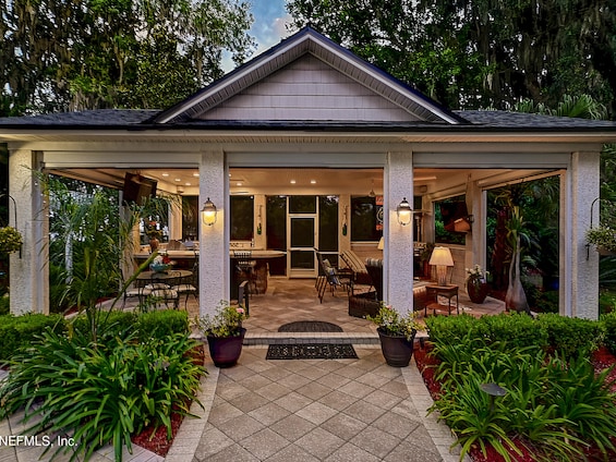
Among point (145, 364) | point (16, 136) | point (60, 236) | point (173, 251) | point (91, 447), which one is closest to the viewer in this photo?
point (91, 447)

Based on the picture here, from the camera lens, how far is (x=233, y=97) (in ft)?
19.5

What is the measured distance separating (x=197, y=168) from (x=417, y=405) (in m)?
4.93

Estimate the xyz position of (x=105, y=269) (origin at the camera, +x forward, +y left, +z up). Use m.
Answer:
(3.87, 2.56, -0.49)

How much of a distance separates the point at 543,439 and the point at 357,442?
163 cm

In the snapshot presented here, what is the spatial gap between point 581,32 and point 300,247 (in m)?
12.2

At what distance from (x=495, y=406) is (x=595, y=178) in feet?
15.6

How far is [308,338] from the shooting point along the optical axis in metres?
5.36

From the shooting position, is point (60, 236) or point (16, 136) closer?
point (60, 236)

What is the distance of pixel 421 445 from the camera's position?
9.59 ft

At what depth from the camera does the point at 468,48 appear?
13820 mm

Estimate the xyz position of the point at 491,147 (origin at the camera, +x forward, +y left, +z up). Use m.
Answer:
(5.56, -3.26, 1.49)

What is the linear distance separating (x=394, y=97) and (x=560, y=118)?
3331mm

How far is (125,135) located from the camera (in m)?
5.07

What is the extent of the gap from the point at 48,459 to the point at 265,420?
1910mm

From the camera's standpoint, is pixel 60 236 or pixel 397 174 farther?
pixel 397 174

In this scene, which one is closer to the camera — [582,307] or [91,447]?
[91,447]

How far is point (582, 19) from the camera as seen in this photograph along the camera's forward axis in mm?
10977

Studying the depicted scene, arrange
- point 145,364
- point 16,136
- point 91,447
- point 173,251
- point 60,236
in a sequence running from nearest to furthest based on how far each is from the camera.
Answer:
point 91,447
point 145,364
point 60,236
point 16,136
point 173,251

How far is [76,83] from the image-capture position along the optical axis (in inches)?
449

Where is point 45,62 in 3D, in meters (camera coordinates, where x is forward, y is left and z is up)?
(12.57, 10.79, 6.91)

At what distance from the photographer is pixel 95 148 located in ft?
17.8

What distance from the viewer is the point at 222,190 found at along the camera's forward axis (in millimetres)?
5508
